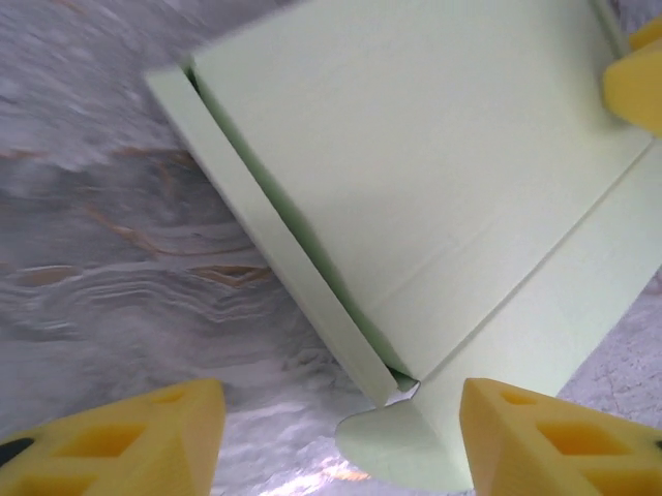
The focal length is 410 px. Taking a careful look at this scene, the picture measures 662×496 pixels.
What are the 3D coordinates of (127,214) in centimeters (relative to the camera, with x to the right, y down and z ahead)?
(-6.5, -1.1, 12.5)

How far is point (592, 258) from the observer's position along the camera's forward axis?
0.137m

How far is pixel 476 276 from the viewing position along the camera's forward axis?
11.8 cm

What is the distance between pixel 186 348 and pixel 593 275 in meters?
0.137

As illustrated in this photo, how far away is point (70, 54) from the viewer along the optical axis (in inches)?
4.86

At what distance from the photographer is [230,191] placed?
0.101m

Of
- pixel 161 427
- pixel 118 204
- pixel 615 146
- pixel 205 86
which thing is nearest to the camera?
pixel 161 427

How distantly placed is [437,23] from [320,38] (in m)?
0.040

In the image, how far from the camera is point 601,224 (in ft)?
0.460

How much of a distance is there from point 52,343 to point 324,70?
108 millimetres

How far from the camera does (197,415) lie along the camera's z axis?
0.256 ft

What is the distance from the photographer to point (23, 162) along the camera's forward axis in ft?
0.382

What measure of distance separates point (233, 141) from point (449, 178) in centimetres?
6.2

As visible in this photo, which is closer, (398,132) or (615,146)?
(398,132)

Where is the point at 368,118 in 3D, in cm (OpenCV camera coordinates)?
(0.9, -3.6, 11.2)

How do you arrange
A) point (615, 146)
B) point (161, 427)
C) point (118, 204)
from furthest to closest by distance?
1. point (615, 146)
2. point (118, 204)
3. point (161, 427)

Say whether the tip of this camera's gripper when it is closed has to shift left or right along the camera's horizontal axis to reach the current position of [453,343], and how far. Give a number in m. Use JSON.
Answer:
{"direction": "right", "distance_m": 0.031}

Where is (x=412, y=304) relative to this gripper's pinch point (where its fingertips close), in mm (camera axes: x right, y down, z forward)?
(19, -20, 16)

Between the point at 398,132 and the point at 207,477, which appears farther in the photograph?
the point at 398,132

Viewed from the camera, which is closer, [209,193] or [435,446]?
[435,446]

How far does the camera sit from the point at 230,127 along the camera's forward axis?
0.331 ft

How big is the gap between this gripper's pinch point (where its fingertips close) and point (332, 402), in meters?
0.053

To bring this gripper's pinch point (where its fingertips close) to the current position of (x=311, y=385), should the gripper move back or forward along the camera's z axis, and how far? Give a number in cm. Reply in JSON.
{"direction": "forward", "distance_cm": 4.7}

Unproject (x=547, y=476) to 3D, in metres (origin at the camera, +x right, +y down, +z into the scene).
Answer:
(0.029, 0.032, 0.056)

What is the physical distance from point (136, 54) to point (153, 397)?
0.110m

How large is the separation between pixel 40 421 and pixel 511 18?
0.190 meters

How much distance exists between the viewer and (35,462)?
58 mm
